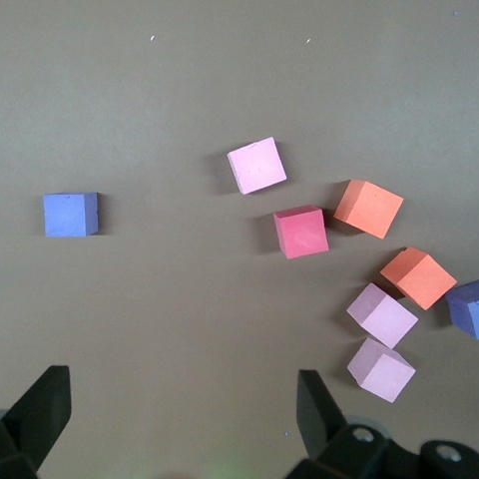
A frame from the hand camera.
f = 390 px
Does reaching the pink block at (257,169) mean moving the hand left or right?
Answer: right
Depth to the pink block at (257,169), please. Measure in centimeters.
Answer: 52.0
